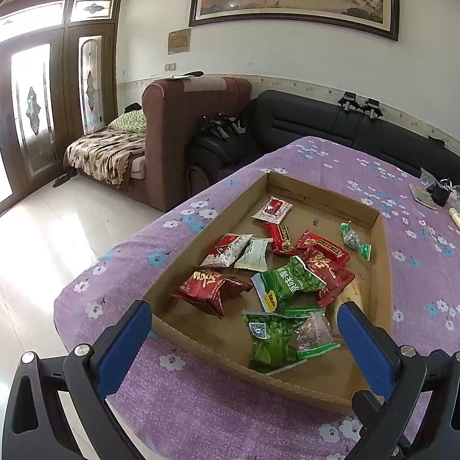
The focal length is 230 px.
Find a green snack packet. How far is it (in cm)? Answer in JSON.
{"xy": [277, 285], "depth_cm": 20.3}
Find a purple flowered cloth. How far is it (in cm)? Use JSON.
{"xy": [188, 409], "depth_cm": 12.6}
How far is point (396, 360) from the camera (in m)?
0.059
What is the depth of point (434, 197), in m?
0.489
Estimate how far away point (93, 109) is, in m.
2.120
